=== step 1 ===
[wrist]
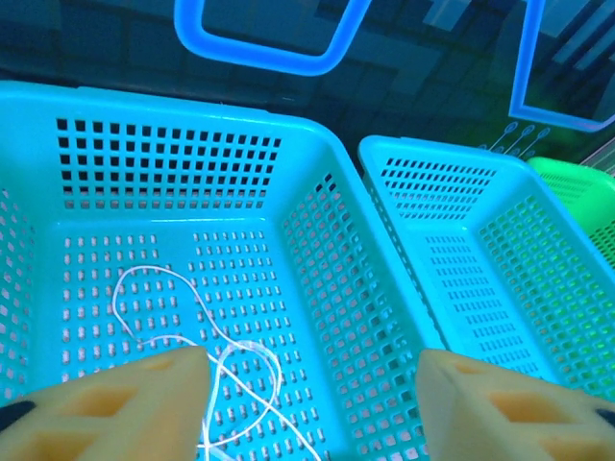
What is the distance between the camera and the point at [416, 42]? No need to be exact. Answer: Along the camera's viewing axis, the point at [416, 42] is 31 centimetres out.
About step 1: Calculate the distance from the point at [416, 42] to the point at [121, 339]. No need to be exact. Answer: In the real scene, the point at [416, 42] and the point at [121, 339] are separated by 33 centimetres, point to point.
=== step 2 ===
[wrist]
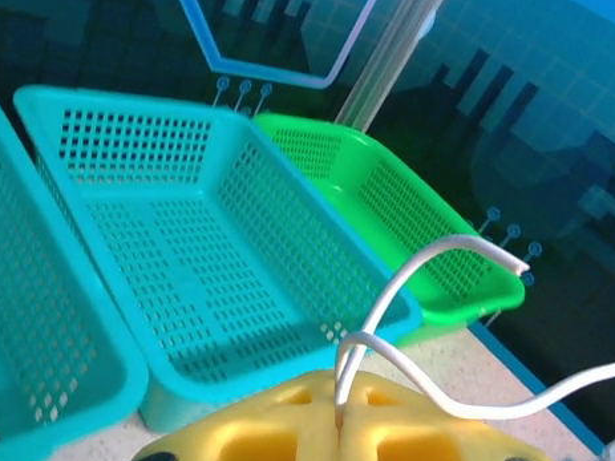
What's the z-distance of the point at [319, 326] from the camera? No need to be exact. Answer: The distance from the camera to the point at [319, 326] is 53 centimetres.
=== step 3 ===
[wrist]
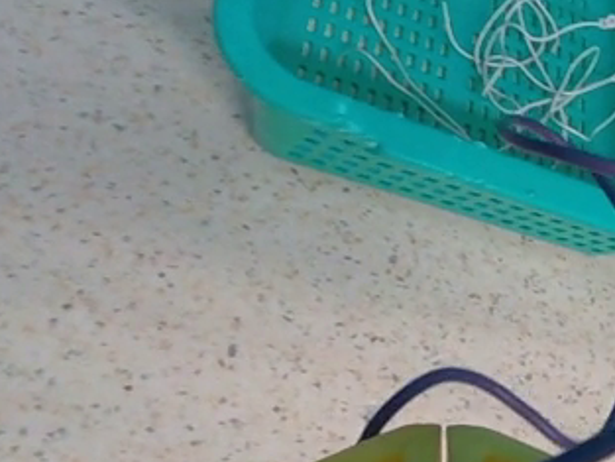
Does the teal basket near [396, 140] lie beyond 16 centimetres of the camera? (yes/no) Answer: Yes
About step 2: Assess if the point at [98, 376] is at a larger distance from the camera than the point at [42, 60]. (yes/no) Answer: No
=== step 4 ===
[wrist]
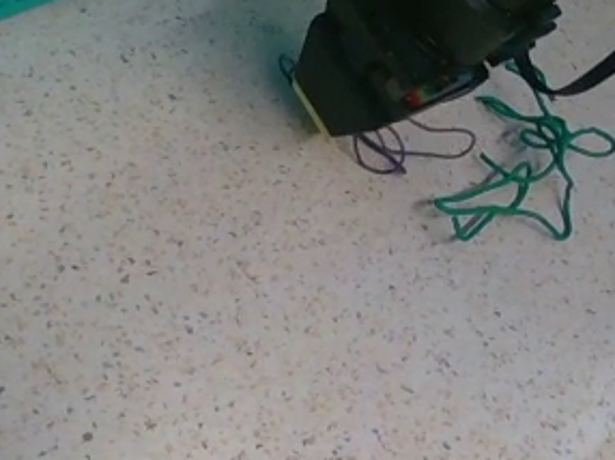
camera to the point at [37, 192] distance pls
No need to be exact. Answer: In camera coordinates, the point at [37, 192] has a depth of 36 centimetres.
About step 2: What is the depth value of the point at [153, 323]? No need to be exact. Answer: The distance between the camera and the point at [153, 323] comes out to 46 centimetres.
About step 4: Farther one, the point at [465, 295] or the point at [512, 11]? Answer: Of the point at [465, 295] and the point at [512, 11], the more remote from the camera is the point at [465, 295].
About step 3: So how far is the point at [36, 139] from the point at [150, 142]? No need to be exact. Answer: The distance from the point at [36, 139] to the point at [150, 142] is 4 centimetres.
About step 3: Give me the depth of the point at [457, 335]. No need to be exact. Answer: The image puts the point at [457, 335] at a depth of 35 centimetres.
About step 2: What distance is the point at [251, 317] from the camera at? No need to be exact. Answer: The point at [251, 317] sits 52 centimetres from the camera.
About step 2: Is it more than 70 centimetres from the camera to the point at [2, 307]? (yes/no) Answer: No
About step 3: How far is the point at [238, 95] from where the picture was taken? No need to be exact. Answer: Looking through the camera, the point at [238, 95] is about 36 centimetres away.
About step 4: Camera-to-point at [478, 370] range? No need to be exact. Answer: The point at [478, 370] appears at a camera distance of 39 centimetres.
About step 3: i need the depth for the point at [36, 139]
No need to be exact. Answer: In camera coordinates, the point at [36, 139] has a depth of 33 centimetres.
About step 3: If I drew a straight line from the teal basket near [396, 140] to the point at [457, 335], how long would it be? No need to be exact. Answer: In the real scene, the teal basket near [396, 140] and the point at [457, 335] are separated by 13 centimetres, point to point.
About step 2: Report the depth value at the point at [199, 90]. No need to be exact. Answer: The z-distance from the camera to the point at [199, 90] is 62 centimetres.
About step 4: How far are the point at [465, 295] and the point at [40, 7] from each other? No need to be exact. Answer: The point at [465, 295] and the point at [40, 7] sit about 26 centimetres from each other.
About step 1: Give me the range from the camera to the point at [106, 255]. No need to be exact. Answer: Along the camera's viewing axis, the point at [106, 255] is 29 centimetres out.
